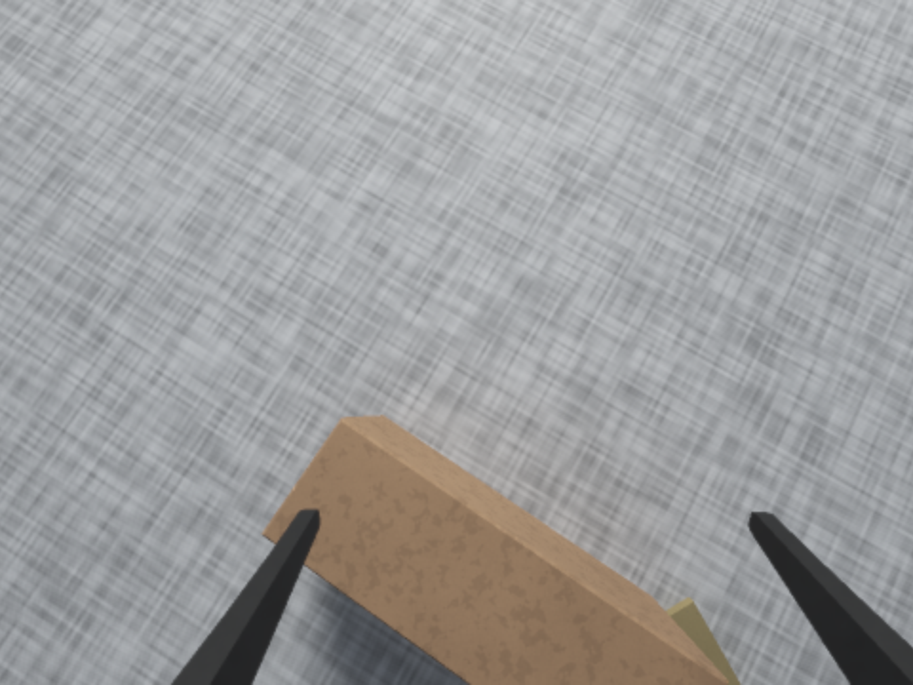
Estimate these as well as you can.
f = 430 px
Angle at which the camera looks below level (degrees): 80°
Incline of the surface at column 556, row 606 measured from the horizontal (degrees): 0°
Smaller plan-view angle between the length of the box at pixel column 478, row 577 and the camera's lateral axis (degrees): 34°
